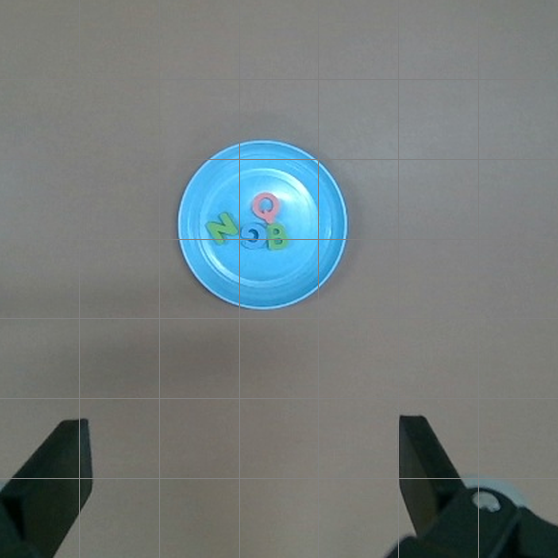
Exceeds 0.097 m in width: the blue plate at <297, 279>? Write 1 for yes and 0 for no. 1
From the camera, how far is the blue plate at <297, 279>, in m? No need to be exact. 0.63
